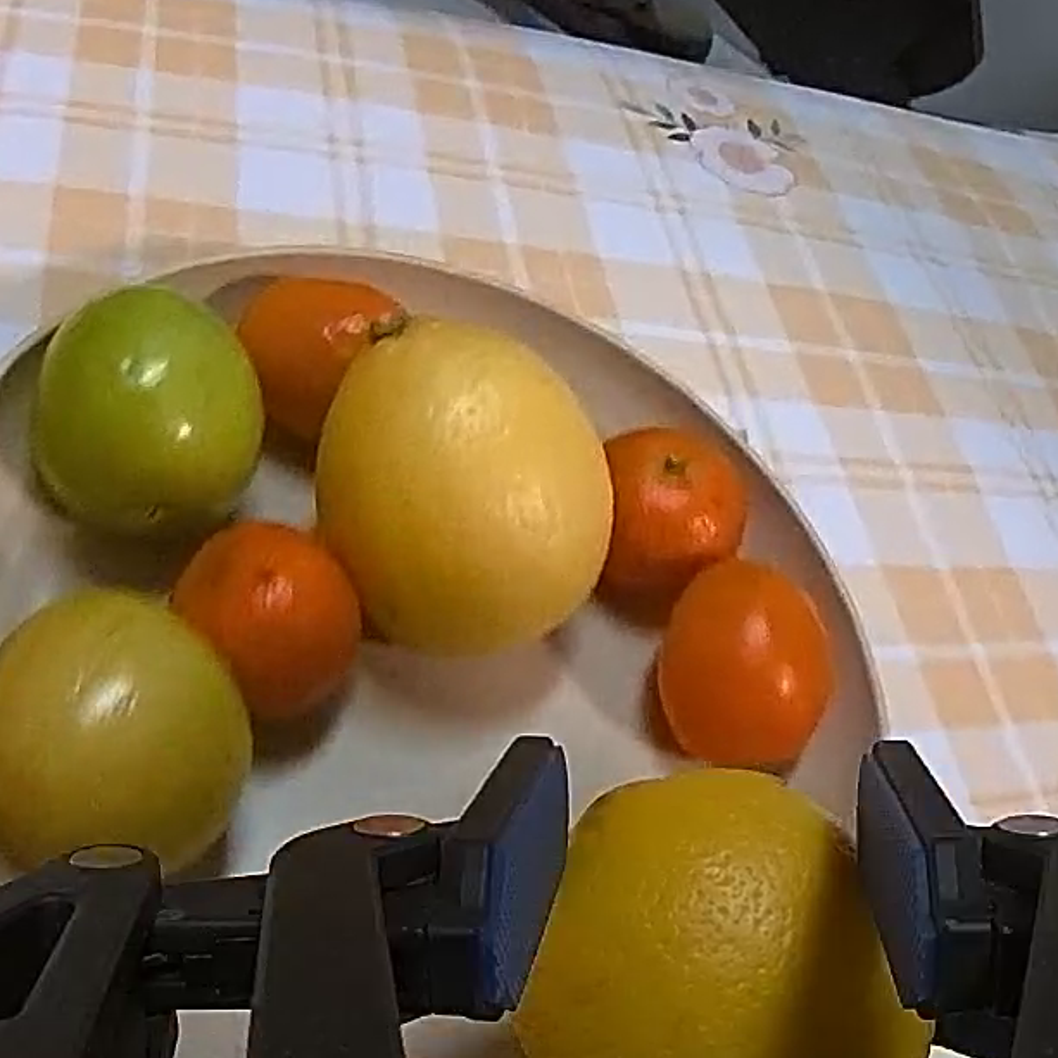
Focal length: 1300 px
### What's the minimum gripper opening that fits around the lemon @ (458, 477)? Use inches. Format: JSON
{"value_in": 2.0}

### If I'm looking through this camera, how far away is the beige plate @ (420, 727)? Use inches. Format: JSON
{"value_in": 9.5}

